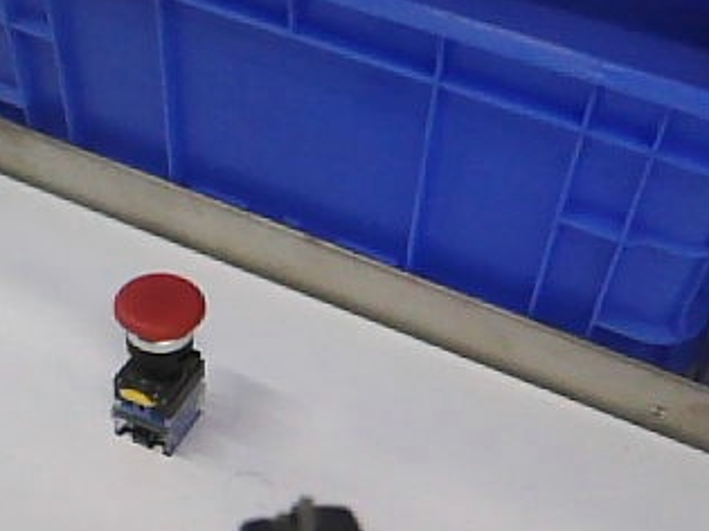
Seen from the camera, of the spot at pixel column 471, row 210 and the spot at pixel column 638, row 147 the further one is the spot at pixel column 471, row 210.
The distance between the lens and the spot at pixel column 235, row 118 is 21 inches.
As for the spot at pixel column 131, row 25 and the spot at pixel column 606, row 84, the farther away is the spot at pixel column 131, row 25.
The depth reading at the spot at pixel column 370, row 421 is 20 inches.
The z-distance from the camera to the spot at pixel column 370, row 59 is 19 inches.
